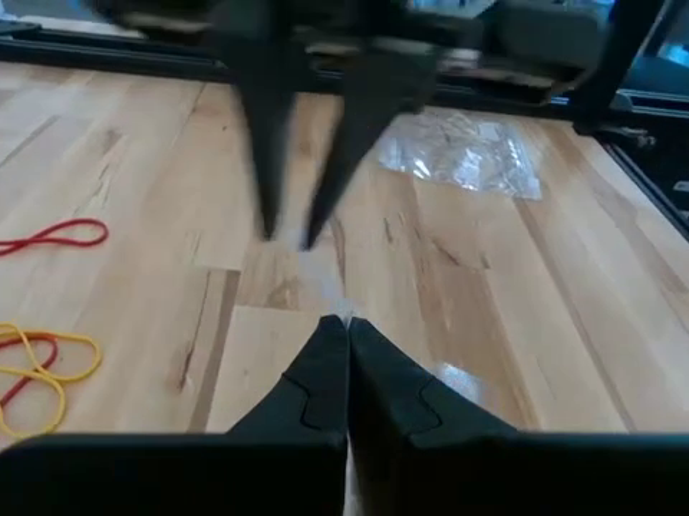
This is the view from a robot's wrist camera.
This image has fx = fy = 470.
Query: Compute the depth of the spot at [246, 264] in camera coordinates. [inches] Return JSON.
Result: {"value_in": 12.5}
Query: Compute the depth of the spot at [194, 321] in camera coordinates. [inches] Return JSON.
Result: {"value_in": 10.7}
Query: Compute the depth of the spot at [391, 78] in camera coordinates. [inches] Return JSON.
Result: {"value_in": 6.4}
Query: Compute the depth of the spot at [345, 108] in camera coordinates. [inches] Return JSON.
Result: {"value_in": 6.7}
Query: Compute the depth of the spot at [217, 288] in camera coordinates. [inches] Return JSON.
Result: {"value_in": 11.6}
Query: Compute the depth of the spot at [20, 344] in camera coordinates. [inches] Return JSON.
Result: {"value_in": 9.4}
